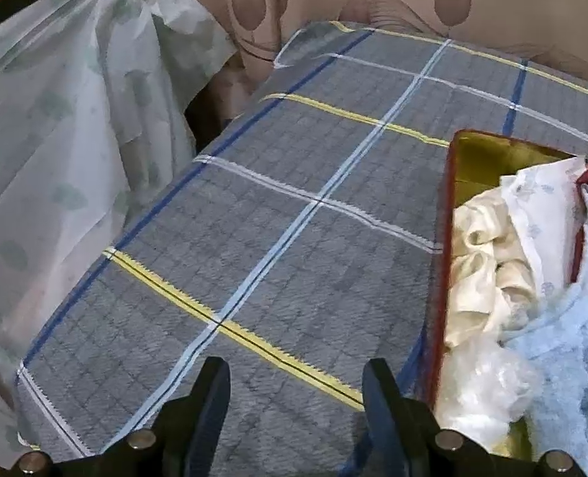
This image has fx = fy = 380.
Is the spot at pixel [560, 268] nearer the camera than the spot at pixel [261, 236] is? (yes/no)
Yes

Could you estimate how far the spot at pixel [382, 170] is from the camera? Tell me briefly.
Maybe 0.279 metres.

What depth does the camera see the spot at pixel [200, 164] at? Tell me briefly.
Estimated at 0.304 metres.

